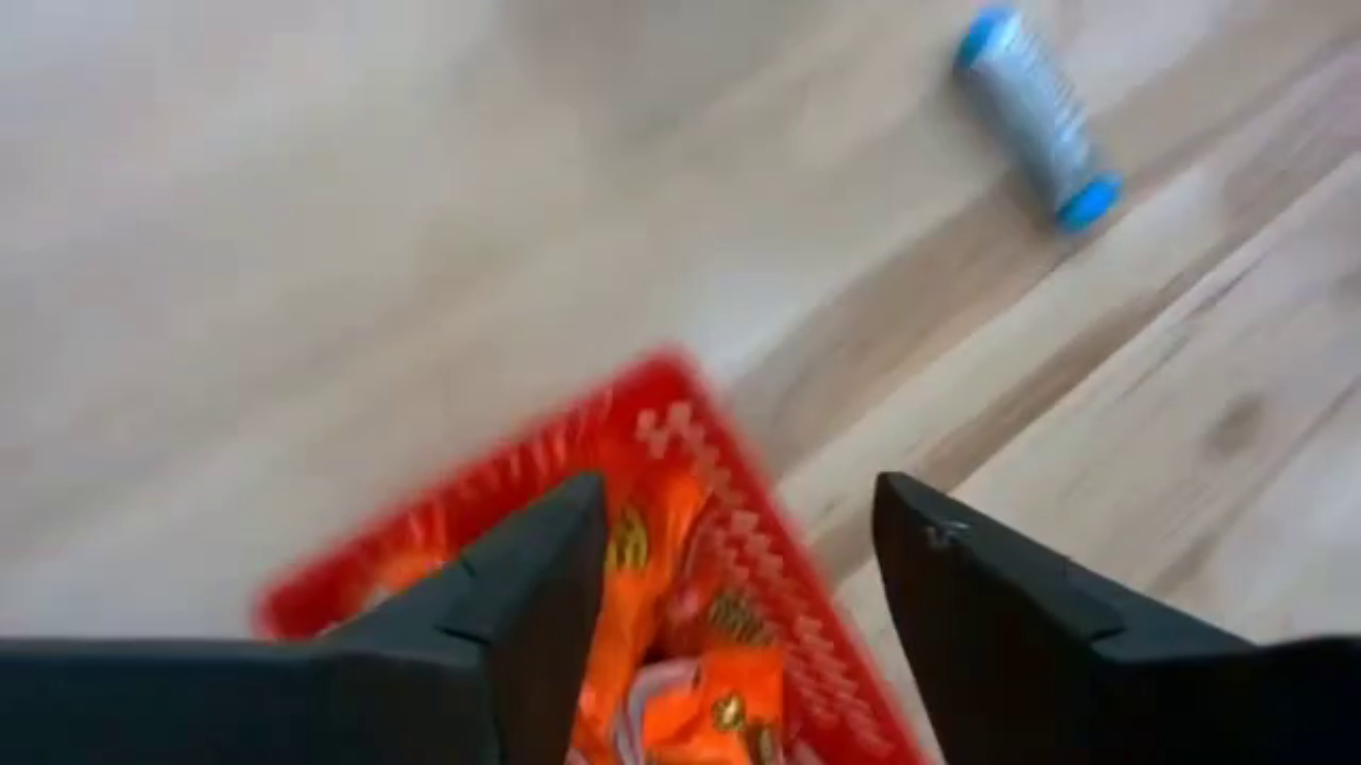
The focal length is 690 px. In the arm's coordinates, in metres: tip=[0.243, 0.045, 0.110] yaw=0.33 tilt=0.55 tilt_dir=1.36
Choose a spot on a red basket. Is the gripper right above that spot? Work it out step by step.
Red basket: at (653, 406)
Spot straight below the gripper: (637, 492)
Error right in the image ~ 0.003 m
Error up in the image ~ 0.022 m
Image right, in the arm's axes = (cos(yaw), sin(yaw)) = (cos(0.33), sin(0.33)) = (0.946, 0.324)
Image up, in the arm's axes = (-sin(yaw), cos(yaw)) = (-0.324, 0.946)
Move = error right * image right + error up * image up = 0.003 * (0.946, 0.324) + 0.022 * (-0.324, 0.946) = (-0.004, 0.022) m
New position = tip + move = (0.243, 0.045) + (-0.004, 0.022) = (0.239, 0.067) m
Distance to move = sqrt((-0.004)**2 + 0.022**2) = 0.022 m
Lined up (within 0.02 m)? 0.022 >= 0.02, so no
